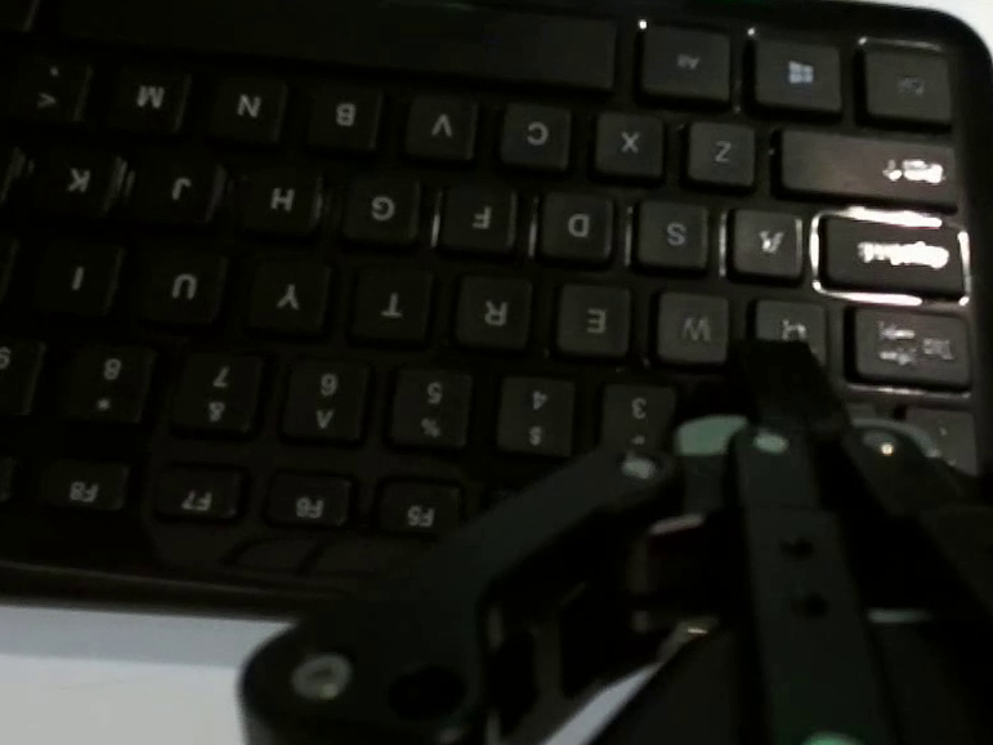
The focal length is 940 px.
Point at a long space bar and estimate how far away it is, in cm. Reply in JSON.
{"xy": [215, 16], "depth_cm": 19.4}
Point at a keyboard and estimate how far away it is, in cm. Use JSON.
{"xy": [278, 232], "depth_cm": 17.9}
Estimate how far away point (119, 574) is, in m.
0.162
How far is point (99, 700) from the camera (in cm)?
17.3
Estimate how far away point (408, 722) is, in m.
0.087
